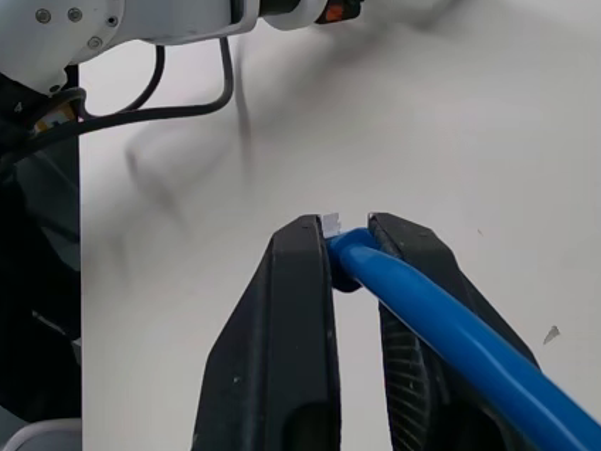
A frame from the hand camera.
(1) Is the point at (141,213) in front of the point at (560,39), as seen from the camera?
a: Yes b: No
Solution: b: No
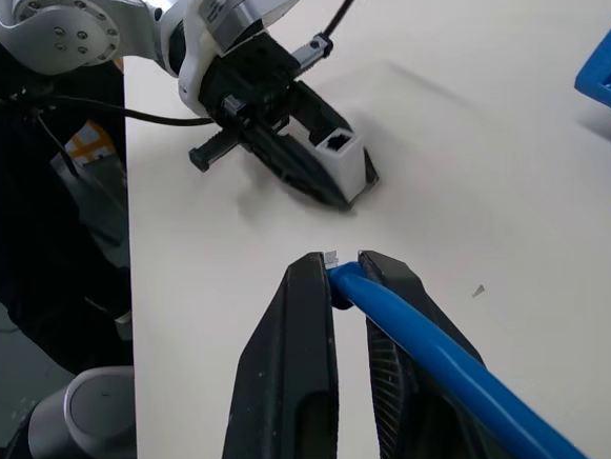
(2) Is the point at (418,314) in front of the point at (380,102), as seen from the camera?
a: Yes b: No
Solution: a: Yes
